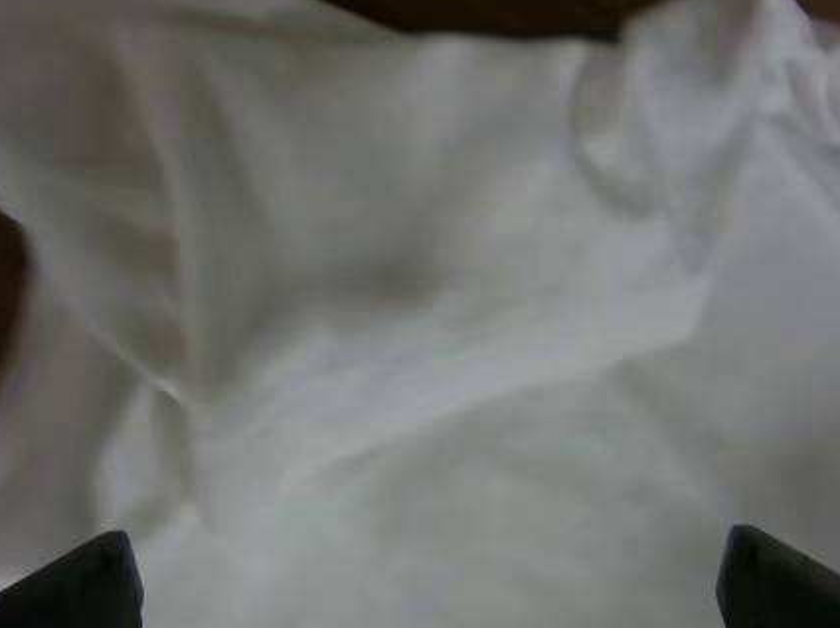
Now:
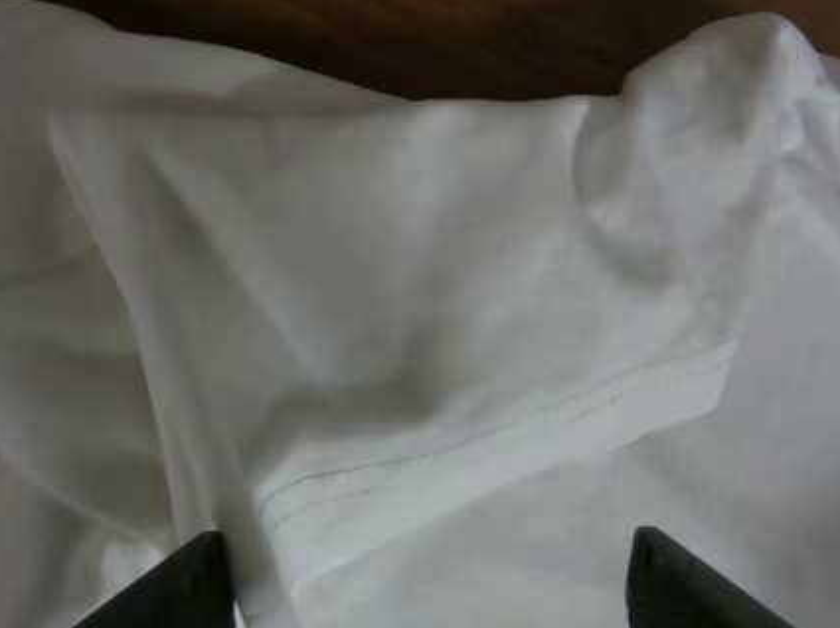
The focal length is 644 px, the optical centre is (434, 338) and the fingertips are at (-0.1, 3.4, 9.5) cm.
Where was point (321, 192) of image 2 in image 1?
[339, 107]
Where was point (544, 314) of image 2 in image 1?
[535, 233]
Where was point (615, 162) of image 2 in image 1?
[608, 101]
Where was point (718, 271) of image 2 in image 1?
[697, 208]
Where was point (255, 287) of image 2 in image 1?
[277, 186]
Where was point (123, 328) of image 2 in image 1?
[167, 213]
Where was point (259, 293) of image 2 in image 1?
[280, 192]
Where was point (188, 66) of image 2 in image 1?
out of view
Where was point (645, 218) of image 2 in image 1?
[632, 154]
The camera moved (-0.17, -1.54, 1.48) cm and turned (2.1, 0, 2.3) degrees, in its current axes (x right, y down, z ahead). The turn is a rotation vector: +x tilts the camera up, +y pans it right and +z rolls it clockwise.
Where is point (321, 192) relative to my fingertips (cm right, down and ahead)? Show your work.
Match in image 1: (339, 107)
Lens distortion: small
With the camera's turn undone = (339, 107) rotated by (-2.1, 0, -2.3) degrees = (332, 137)
Parallax in y = 137 - 192 = -55 px
Pixels from centre = 137 - 338 = -201 px
Depth = (focal length · move down - pixels from centre · move ahead) / parallax = (644 · (-1.54) - (-201) · 1.48) / (-55) = (-991.76 - (-297.48)) / (-55) = -694.28 / (-55) = 12.6 cm
Right of the camera = (x - centre x) · depth / focal length = (321 - 434) · 12.6 / 644 = -2.2 cm
Down from the camera = (y - centre y) · depth / focal length = (192 - 338) · 12.6 / 644 = -2.9 cm
From the fingertips = (right, down, depth) - fingertips = (-2.2, -2.9, 12.6) - (-0.1, 3.4, 9.5) = (-2.1, -6.3, 3.1) cm
Would closing now pinch that exact spot? no
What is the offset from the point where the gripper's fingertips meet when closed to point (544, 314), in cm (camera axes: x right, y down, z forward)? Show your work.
Match in image 1: (535, 233)
Lens distortion: small
With the camera's turn undone = (535, 233) rotated by (-2.1, 0, -2.3) degrees = (531, 253)
Parallax in y = 253 - 314 = -61 px
Pixels from centre = 253 - 338 = -85 px
Depth = (focal length · move down - pixels from centre · move ahead) / parallax = (644 · (-1.54) - (-85) · 1.48) / (-61) = (-991.76 - (-125.8)) / (-61) = -865.96 / (-61) = 14.2 cm
Right of the camera = (x - centre x) · depth / focal length = (544 - 434) · 14.2 / 644 = 2.4 cm
Down from the camera = (y - centre y) · depth / focal length = (314 - 338) · 14.2 / 644 = -0.5 cm
From the fingertips = (right, down, depth) - fingertips = (2.4, -0.5, 14.2) - (-0.1, 3.4, 9.5) = (2.5, -3.9, 4.7) cm
Would closing now pinch that exact spot? no
